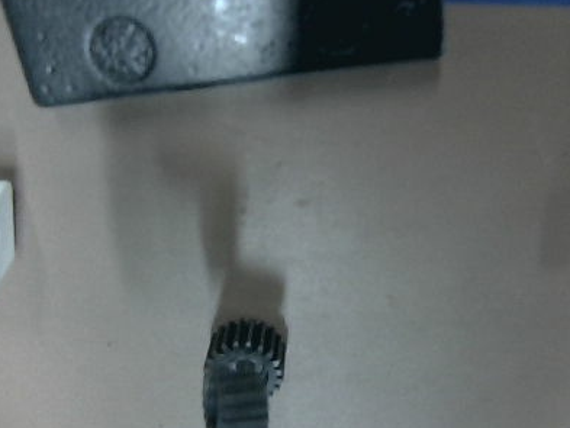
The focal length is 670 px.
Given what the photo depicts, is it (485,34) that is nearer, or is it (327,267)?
(485,34)

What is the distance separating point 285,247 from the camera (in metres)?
0.174

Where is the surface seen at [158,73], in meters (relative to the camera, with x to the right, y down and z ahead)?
(-0.026, -0.030, 0.143)

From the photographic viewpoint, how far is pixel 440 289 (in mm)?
178

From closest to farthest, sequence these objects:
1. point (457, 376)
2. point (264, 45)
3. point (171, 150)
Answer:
1. point (264, 45)
2. point (171, 150)
3. point (457, 376)

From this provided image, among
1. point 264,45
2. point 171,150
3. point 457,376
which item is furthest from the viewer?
point 457,376

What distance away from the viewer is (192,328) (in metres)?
0.187

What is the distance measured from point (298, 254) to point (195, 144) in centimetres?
3.9

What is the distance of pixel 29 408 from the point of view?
202mm

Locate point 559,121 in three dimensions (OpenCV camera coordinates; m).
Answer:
(0.064, -0.022, 0.155)

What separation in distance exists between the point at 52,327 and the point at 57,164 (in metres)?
0.049

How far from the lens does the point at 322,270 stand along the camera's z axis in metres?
0.177

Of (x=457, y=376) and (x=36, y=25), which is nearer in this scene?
(x=36, y=25)

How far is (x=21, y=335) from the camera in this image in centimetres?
19.0

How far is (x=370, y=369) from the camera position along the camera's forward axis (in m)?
0.191

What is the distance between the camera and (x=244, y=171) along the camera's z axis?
165mm

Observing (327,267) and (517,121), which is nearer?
(517,121)

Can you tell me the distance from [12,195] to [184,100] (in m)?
0.051

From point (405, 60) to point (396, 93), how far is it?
0.57 inches

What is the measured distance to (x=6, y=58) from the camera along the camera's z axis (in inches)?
6.07

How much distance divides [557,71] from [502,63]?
1.3 centimetres

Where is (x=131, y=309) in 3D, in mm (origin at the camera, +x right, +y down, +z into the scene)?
(-42, 26, 185)

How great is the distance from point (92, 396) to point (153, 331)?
0.101 ft
